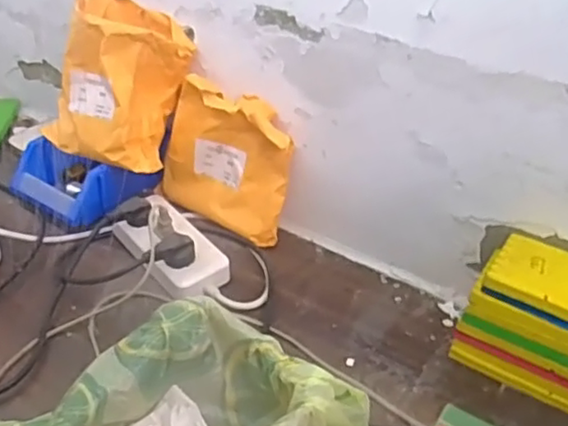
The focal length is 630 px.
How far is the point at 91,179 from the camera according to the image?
73.3cm

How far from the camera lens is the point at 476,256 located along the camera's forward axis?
0.67 meters

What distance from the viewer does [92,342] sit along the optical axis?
0.62 m

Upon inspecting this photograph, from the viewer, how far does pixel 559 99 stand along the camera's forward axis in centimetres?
55.8

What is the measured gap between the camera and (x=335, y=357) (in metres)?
0.63

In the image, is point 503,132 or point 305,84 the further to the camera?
point 305,84

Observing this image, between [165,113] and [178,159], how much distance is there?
5.8cm

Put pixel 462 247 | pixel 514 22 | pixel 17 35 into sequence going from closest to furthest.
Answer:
pixel 514 22 → pixel 462 247 → pixel 17 35

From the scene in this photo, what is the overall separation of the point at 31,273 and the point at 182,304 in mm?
258

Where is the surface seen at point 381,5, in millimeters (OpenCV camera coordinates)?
(87, -192, 599)

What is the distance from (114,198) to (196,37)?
0.22 metres

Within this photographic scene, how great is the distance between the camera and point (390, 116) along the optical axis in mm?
646

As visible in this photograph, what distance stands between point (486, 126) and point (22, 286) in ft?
1.66

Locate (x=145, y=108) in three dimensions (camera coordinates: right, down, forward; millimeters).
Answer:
(-166, -124, 732)

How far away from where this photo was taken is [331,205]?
0.74m

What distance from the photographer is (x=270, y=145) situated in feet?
2.30

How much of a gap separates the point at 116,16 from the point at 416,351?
0.52 m

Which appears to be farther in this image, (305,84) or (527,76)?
(305,84)

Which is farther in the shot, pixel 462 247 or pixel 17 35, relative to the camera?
pixel 17 35

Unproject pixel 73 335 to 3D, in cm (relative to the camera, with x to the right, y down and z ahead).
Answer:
(-21.9, 12.6, 62.8)

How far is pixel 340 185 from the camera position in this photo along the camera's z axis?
724 mm

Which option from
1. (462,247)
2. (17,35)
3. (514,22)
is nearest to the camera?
(514,22)

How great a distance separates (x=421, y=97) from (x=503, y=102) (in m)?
0.07
